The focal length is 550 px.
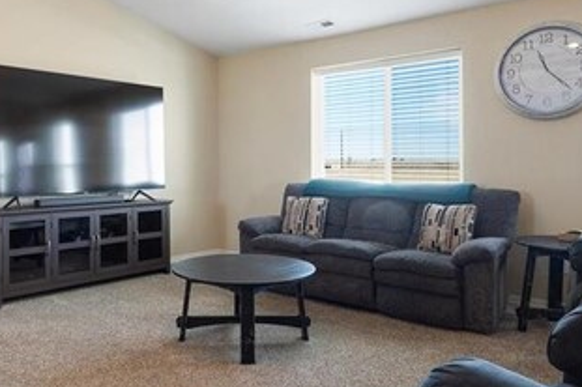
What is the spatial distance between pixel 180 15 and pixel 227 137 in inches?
62.9

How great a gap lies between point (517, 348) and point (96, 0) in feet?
14.8

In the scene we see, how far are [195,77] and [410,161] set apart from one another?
258 cm

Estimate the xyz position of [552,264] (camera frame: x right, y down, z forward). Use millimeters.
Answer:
(1738, 473, 4019)

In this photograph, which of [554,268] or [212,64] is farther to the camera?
[212,64]

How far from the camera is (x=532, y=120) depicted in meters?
4.53

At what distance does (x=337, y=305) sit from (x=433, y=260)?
89 cm

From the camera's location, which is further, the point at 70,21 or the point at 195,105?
the point at 195,105

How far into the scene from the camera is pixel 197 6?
507cm

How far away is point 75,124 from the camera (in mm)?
4691

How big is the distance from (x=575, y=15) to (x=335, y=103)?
2.18m

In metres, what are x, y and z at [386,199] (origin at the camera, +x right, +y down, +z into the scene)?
(0.80, 0.04, 4.97)

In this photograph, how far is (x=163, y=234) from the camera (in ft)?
17.7

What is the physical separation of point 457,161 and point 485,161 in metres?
0.27

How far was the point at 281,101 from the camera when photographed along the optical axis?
235 inches

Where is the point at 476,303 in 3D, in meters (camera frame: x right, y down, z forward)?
(1.18, 0.71, 3.82)

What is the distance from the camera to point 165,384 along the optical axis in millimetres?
2810

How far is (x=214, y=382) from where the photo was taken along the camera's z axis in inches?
113

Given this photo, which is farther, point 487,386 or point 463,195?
point 463,195

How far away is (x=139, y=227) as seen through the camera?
520 cm

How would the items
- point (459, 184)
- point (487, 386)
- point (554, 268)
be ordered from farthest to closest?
1. point (459, 184)
2. point (554, 268)
3. point (487, 386)

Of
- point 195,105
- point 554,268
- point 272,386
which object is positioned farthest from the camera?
point 195,105

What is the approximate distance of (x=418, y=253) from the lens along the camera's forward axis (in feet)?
13.8
